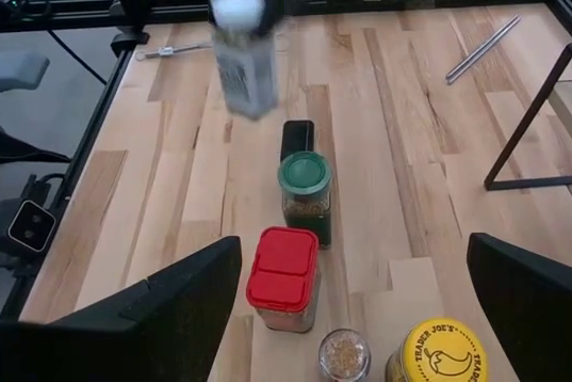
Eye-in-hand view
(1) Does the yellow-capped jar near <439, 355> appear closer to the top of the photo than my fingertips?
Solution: No.
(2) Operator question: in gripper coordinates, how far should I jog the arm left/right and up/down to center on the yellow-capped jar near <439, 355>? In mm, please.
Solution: You'd move 57 mm right and 107 mm down.
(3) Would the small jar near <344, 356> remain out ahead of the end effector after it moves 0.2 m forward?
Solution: No.
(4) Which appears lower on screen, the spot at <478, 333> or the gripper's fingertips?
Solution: In the photo, the spot at <478, 333> appears lower than the gripper's fingertips.
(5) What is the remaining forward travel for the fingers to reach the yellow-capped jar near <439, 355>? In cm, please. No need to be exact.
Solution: Roughly 6 cm ahead of the tips.
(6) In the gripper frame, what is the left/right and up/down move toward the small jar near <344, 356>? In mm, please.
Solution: Shift 4 mm right and 145 mm down.
